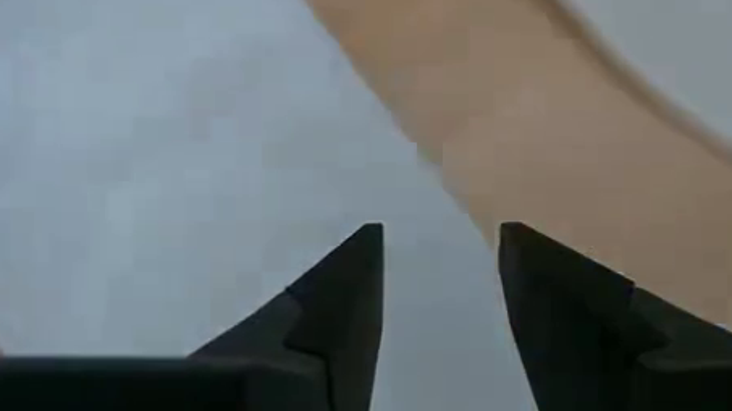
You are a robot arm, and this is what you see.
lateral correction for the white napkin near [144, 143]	left
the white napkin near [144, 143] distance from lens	150mm
